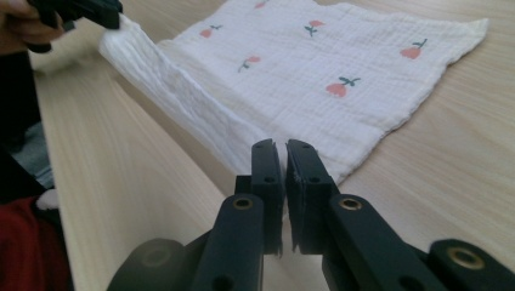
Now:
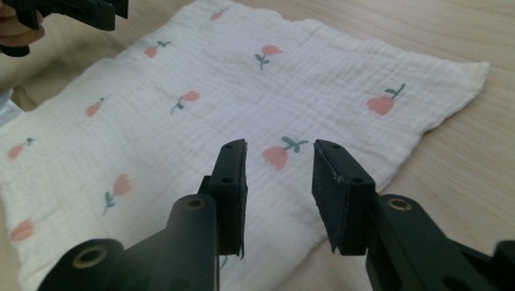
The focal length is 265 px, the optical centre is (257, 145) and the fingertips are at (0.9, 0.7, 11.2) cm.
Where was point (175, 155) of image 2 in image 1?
[253, 97]
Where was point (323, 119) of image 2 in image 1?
[368, 64]
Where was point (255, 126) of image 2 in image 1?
[315, 73]
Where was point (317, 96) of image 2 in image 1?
[360, 51]
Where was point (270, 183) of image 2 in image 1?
[337, 105]
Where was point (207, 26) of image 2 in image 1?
[253, 13]
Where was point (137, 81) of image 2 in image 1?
[200, 54]
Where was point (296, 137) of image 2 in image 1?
[350, 77]
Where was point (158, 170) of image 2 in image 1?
[241, 108]
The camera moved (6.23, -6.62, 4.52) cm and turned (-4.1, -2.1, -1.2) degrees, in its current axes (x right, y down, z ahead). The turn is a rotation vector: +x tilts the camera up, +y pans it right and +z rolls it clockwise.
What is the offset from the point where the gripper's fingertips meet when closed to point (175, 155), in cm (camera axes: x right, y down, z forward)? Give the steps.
Same point in image 1: (253, 97)
Lens distortion: small
Without the rotation = (253, 97) rotated by (4.1, 2.1, 1.2) degrees = (264, 77)
Disparity in x = 264 - 175 = 89 px
Pixels from centre = 264 - 257 = 7 px
Depth = (focal length × move right - pixels from centre × move ahead) / disparity = (265 × 6.23 - 7 × 4.52) / 89 = (1650.95 - 31.64) / 89 = 1619.31 / 89 = 18.2 cm
Right of the camera = (x - centre x) × depth / focal length = (175 - 257) × 18.2 / 265 = -5.6 cm
Down from the camera = (y - centre y) × depth / focal length = (155 - 145) × 18.2 / 265 = 0.7 cm
From the fingertips = (right, down, depth) - fingertips = (-5.6, 0.7, 18.2) - (0.9, 0.7, 11.2) = (-6.5, 0.0, 7.0) cm
Between the fingers? no
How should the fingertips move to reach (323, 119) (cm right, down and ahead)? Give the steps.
Same point in image 1: (368, 64)
Lens distortion: small
Without the rotation = (368, 64) rotated by (4.1, 2.1, 1.2) degrees = (385, 44)
Disparity in y = 44 - 119 = -75 px
Pixels from centre = 44 - 145 = -101 px
Depth = (focal length × move down - pixels from centre × move ahead) / disparity = (265 × (-6.62) - (-101) × 4.52) / (-75) = (-1754.3 - (-456.52)) / (-75) = -1297.78 / (-75) = 17.3 cm
Right of the camera = (x - centre x) × depth / focal length = (323 - 257) × 17.3 / 265 = 4.3 cm
Down from the camera = (y - centre y) × depth / focal length = (119 - 145) × 17.3 / 265 = -1.7 cm
From the fingertips = (right, down, depth) - fingertips = (4.3, -1.7, 17.3) - (0.9, 0.7, 11.2) = (3.4, -2.4, 6.1) cm
Between the fingers? no
